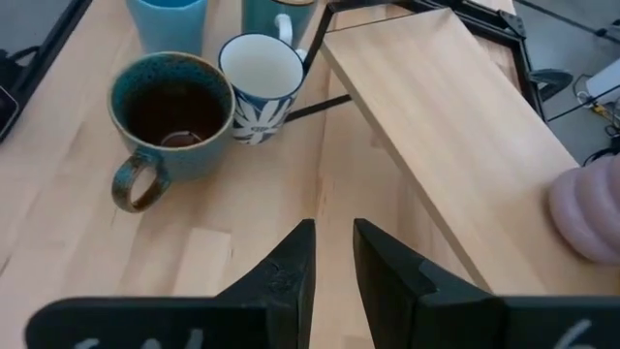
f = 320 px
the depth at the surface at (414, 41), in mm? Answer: 334 millimeters
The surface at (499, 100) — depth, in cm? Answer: 33.6 centimeters
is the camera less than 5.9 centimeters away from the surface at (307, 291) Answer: No
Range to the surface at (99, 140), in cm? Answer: 34.0 centimeters
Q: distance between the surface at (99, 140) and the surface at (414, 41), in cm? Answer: 35.6 centimeters
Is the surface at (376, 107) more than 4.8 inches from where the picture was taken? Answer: Yes
